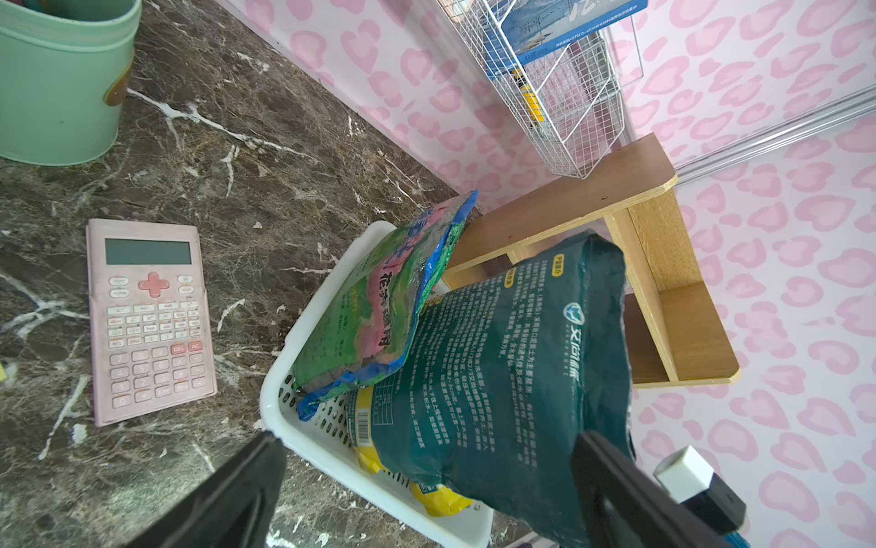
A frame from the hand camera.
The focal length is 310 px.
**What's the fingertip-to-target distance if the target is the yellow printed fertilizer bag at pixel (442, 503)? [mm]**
~310 mm

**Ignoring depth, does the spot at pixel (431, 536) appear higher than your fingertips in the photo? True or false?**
false

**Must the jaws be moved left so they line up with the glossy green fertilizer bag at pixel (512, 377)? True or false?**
false

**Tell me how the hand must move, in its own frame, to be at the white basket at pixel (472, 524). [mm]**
right by 55 mm; down by 334 mm; forward by 141 mm

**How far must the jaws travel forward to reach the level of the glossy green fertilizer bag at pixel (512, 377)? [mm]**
~81 mm

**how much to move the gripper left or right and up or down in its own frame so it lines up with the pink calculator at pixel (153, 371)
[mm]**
left by 238 mm; down by 103 mm

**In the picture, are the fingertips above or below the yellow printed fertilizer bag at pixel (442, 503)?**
above

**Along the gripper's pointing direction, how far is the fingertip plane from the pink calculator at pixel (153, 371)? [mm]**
~139 mm

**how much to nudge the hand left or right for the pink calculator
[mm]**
left by 238 mm

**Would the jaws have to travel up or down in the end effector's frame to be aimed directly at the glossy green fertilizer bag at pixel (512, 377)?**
down

